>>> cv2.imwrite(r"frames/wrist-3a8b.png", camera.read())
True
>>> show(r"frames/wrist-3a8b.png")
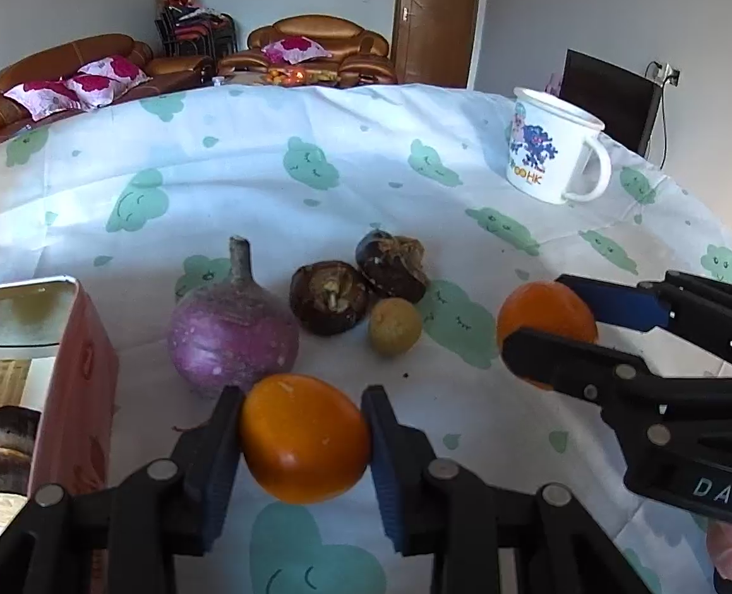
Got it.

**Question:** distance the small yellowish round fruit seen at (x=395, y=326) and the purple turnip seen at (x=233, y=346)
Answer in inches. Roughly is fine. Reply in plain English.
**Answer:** Just about 3 inches.

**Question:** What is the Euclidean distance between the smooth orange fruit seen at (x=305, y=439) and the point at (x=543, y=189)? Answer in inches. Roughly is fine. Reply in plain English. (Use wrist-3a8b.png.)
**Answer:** Roughly 14 inches.

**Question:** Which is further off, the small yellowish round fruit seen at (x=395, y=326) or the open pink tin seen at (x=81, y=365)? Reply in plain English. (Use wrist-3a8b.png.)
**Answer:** The more distant is the small yellowish round fruit.

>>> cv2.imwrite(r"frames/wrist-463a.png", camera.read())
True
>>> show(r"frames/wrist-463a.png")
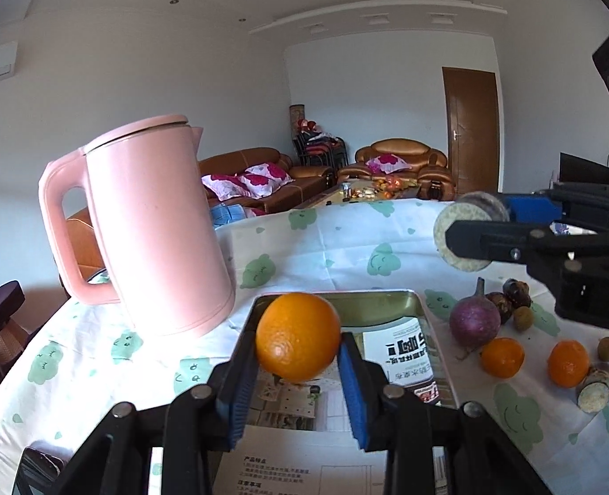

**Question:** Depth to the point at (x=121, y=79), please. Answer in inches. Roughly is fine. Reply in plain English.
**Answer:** Approximately 68 inches.

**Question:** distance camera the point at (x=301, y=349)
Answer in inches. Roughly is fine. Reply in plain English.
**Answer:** Depth: 4 inches.

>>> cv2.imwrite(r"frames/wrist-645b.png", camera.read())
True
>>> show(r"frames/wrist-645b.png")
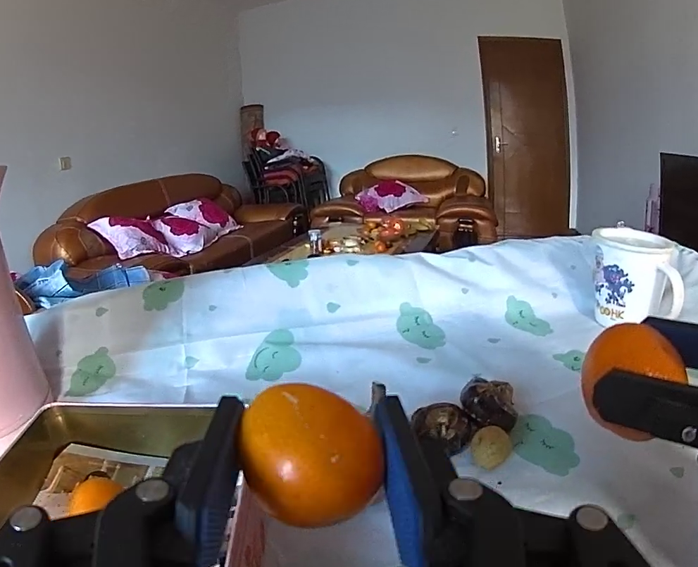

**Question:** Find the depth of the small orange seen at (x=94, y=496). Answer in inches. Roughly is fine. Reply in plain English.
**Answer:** Its depth is about 7 inches.

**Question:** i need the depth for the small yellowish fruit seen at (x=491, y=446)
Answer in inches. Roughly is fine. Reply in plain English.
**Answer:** It's roughly 9 inches from the lens.

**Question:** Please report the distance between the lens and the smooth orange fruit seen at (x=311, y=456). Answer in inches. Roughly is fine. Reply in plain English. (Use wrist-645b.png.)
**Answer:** I'd say 4 inches.

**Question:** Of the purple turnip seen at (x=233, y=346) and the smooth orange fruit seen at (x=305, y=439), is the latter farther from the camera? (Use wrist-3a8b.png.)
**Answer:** No

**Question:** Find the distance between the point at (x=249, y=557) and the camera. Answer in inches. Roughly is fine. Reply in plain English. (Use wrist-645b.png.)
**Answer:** It's roughly 6 inches from the lens.

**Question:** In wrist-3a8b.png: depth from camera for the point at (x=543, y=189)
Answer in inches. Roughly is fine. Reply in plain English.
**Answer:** Roughly 14 inches from the viewpoint.

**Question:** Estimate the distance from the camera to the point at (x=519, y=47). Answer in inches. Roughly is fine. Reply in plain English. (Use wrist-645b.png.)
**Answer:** Approximately 143 inches.

